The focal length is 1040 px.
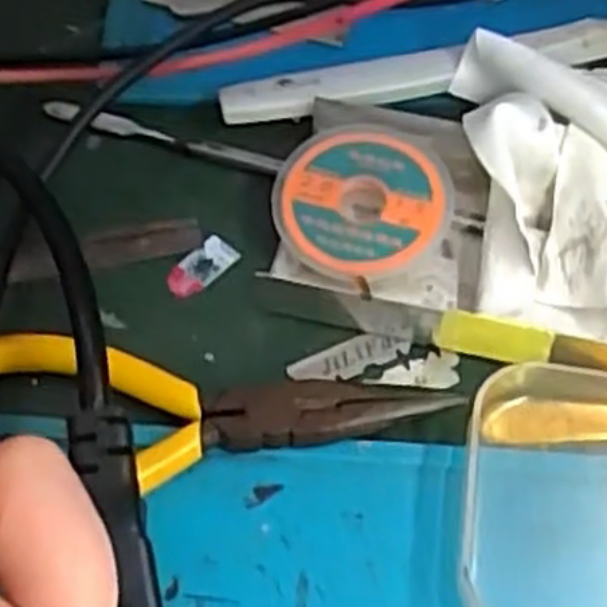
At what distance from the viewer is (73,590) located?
0.482ft

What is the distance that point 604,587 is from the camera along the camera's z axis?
22.5cm

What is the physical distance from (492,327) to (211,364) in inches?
2.72

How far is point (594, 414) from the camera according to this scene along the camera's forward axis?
0.804 ft

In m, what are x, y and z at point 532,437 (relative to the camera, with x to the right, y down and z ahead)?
(0.054, 0.031, 0.245)

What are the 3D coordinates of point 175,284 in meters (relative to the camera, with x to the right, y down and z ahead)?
(-0.033, -0.005, 0.270)

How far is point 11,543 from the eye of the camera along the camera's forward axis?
147mm

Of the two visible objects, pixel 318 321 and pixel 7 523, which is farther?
pixel 318 321

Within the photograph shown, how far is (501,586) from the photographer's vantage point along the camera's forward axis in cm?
22.7

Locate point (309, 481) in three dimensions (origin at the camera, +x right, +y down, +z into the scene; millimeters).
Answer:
(1, 40, 237)

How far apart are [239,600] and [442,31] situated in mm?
188

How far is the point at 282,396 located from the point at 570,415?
68 millimetres

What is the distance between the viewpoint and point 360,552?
229 millimetres

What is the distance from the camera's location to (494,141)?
0.863ft

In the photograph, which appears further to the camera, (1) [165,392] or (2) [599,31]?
(2) [599,31]

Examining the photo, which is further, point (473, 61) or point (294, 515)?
point (473, 61)

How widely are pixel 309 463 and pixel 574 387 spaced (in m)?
0.064

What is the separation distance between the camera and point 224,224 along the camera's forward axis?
27.9 centimetres

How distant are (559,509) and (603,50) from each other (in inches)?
5.54

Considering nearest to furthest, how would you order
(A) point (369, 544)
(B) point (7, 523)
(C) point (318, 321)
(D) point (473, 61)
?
(B) point (7, 523) → (A) point (369, 544) → (C) point (318, 321) → (D) point (473, 61)

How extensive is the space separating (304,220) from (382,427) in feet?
0.196

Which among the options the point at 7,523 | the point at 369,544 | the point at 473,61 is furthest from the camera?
the point at 473,61

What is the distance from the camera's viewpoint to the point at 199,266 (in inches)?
10.82
